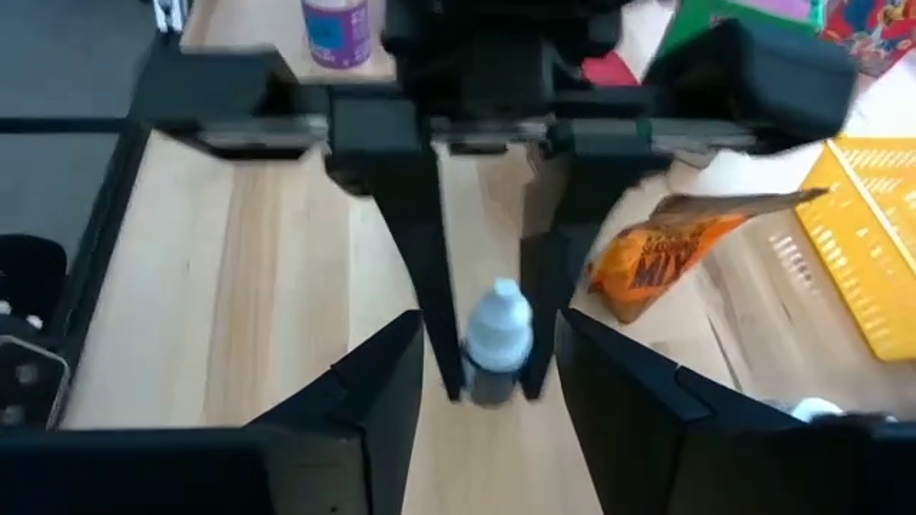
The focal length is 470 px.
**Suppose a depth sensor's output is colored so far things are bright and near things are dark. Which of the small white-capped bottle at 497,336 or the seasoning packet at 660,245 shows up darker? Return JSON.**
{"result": "the small white-capped bottle"}

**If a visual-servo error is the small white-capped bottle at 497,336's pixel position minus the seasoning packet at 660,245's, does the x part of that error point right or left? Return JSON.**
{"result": "left"}

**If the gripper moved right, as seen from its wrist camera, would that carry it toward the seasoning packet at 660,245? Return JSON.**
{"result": "yes"}

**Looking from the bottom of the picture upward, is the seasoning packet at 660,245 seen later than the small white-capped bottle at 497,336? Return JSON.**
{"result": "yes"}

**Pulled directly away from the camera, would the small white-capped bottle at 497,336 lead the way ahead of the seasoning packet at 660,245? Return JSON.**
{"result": "no"}

